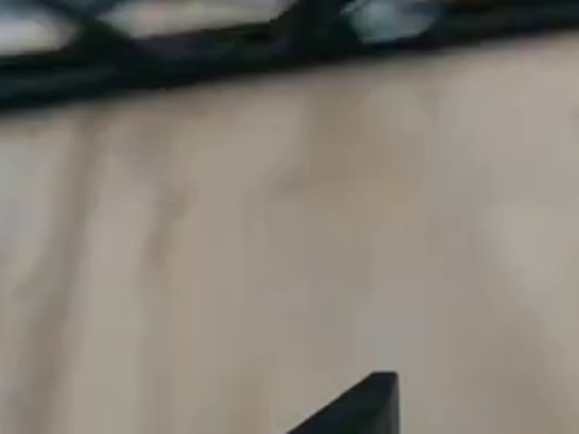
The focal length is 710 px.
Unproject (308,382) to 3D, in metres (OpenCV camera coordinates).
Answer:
(0.009, 0.079, 0.339)

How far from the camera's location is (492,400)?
1.015ft

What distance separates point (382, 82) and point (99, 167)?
0.214m

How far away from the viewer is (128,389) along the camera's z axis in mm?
356

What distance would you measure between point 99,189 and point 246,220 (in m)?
0.109

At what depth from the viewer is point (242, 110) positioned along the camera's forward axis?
554 millimetres

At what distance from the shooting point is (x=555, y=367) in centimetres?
31.7

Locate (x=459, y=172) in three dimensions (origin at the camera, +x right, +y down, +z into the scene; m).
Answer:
(0.111, -0.030, 0.454)

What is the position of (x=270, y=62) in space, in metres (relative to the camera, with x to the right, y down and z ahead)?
(-0.011, -0.121, 0.587)

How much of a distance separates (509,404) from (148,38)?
16.35 inches

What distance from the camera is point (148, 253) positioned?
0.438 meters

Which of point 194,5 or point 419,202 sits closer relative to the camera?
point 419,202

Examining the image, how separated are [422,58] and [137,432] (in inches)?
15.03

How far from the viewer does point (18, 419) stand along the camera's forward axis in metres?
0.354

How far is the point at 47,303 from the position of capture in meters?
0.416

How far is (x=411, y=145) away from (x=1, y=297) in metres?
0.262

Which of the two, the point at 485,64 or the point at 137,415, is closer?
the point at 137,415

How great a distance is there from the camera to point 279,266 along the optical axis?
408mm

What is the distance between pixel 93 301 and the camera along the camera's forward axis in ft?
1.348

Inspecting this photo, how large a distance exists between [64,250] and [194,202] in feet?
0.259

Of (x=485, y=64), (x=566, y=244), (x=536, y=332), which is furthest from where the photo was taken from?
(x=485, y=64)

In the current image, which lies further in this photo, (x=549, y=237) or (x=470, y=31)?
(x=470, y=31)

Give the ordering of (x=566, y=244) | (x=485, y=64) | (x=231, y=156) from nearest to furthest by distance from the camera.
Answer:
(x=566, y=244) < (x=231, y=156) < (x=485, y=64)
